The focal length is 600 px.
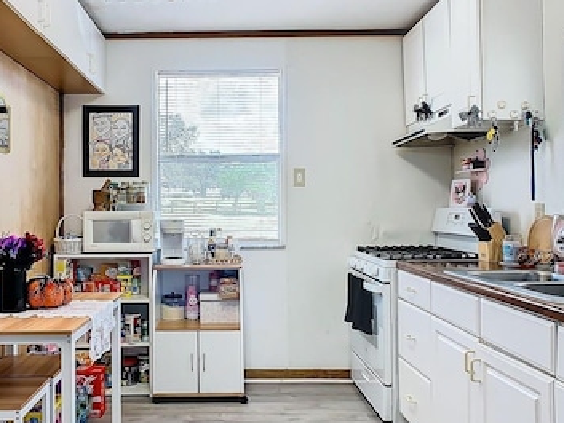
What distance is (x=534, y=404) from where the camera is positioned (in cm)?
191

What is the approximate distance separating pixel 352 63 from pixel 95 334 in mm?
2760

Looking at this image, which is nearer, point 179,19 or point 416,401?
point 416,401

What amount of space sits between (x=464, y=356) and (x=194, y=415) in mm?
1736

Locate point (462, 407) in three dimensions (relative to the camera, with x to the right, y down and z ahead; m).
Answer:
(0.70, 0.78, 2.47)

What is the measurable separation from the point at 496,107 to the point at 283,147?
155 centimetres

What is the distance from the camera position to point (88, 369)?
3.36 metres

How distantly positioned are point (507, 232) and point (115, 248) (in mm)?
2314

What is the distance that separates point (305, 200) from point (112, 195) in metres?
1.35

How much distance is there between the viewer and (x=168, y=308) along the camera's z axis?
3.98m

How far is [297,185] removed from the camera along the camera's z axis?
169 inches

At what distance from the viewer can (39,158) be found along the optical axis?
3627 millimetres

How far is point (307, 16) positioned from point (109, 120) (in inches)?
60.6

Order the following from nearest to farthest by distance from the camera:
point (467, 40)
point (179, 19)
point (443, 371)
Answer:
point (443, 371), point (467, 40), point (179, 19)

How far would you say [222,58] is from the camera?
4245mm

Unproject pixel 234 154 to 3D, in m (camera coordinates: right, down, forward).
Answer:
(-0.35, -0.41, 4.29)

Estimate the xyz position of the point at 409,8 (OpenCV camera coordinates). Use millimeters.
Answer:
(788, -1274, 3906)

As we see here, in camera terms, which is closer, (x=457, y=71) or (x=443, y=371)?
(x=443, y=371)

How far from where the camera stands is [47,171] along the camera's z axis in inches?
150

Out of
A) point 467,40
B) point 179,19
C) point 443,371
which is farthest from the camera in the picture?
point 179,19

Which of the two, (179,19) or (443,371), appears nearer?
(443,371)

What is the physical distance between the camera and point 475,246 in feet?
12.6

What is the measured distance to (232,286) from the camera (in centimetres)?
395
